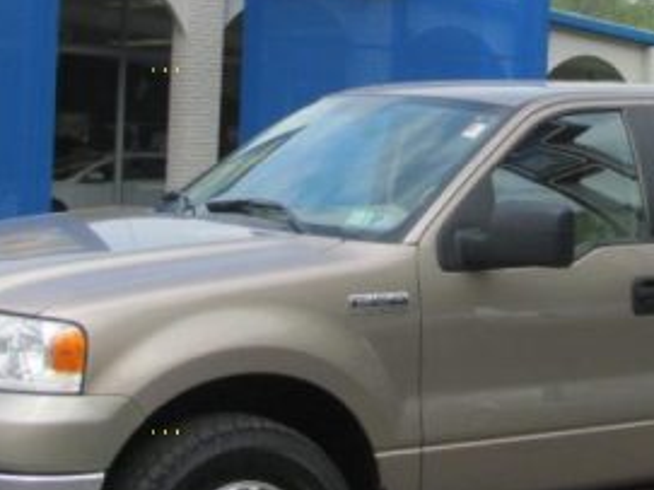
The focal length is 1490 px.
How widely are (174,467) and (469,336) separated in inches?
42.4

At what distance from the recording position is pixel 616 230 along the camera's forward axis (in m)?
5.35

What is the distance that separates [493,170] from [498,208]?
26 centimetres

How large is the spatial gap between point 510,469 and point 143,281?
1.41 metres

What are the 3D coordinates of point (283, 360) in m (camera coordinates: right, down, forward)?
(-0.13, 0.35, 4.60)

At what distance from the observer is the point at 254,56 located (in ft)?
53.8

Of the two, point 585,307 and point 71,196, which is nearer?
point 585,307

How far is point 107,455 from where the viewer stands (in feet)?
14.4

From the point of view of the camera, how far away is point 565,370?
5.11 metres

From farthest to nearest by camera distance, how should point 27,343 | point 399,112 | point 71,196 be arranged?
point 71,196
point 399,112
point 27,343

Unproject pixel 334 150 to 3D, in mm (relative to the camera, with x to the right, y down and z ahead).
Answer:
(28, -357, 5652)

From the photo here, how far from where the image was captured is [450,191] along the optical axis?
5047 mm

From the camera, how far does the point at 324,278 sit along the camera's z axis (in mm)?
4718

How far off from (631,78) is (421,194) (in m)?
18.3

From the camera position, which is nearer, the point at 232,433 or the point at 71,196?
the point at 232,433

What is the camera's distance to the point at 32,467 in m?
4.32

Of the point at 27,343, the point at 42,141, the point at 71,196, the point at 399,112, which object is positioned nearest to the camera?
the point at 27,343

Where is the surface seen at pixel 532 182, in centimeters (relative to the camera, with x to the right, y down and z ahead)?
(73, -22, 525)

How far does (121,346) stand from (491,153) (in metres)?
1.51

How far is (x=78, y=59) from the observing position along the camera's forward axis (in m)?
22.7

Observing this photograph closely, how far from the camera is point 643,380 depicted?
17.3ft

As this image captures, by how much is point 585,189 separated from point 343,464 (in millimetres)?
1331
